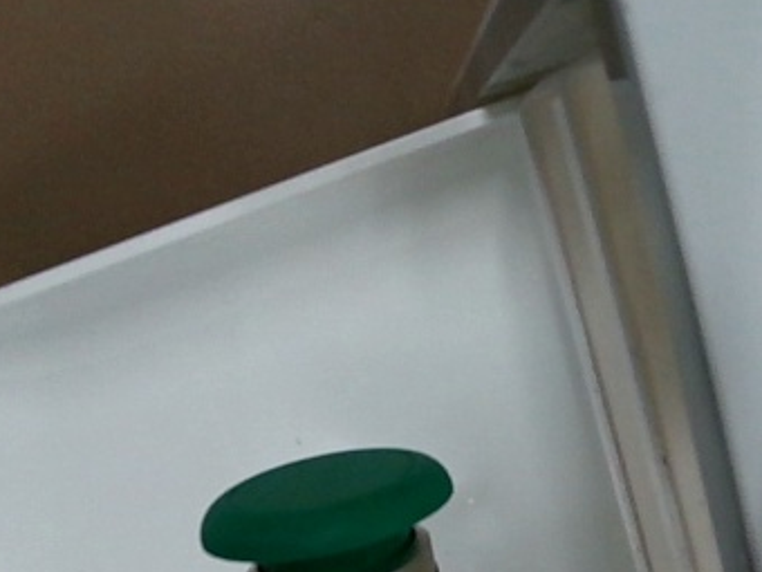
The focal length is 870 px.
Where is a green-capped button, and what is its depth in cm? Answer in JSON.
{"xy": [321, 521], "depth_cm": 12.3}
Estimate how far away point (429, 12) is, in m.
0.36
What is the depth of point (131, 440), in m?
0.32
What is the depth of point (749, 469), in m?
0.12
